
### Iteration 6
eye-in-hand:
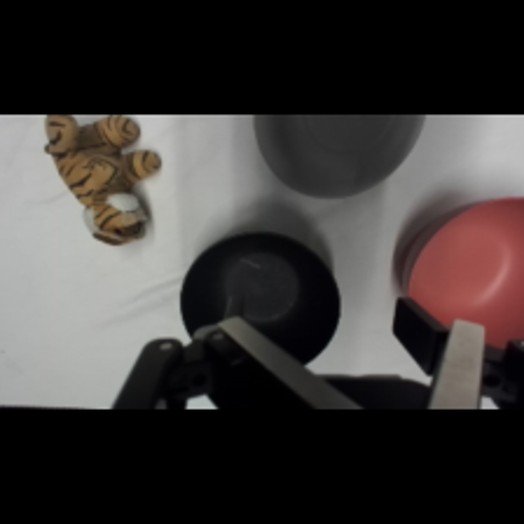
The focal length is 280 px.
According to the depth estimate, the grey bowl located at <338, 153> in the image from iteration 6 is 257 mm from the camera.
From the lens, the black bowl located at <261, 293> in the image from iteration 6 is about 368 mm away.

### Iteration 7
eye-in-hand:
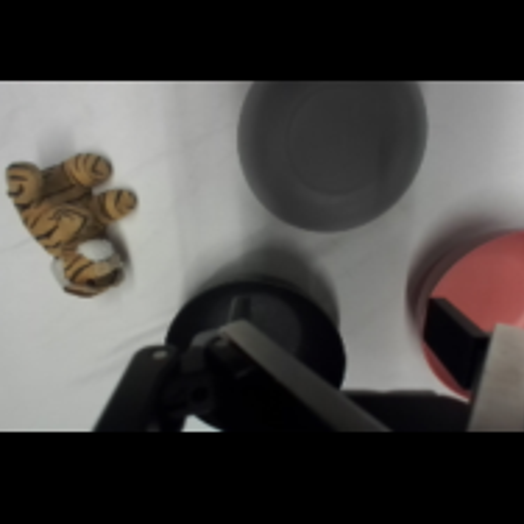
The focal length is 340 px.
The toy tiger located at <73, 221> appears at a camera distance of 291 mm.
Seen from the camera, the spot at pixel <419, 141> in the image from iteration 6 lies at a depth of 308 mm.
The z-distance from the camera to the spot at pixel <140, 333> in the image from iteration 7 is 396 mm.
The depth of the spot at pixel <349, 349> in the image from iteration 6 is 394 mm.
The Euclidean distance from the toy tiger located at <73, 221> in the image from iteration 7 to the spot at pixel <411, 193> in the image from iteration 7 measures 312 mm.
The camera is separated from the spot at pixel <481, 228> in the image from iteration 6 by 327 mm.
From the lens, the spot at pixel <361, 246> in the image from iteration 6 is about 347 mm away.
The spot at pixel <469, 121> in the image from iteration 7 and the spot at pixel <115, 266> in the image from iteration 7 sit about 363 mm from each other.
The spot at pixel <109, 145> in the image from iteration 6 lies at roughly 306 mm from the camera.
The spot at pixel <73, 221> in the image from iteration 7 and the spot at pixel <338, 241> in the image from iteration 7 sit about 247 mm from each other.
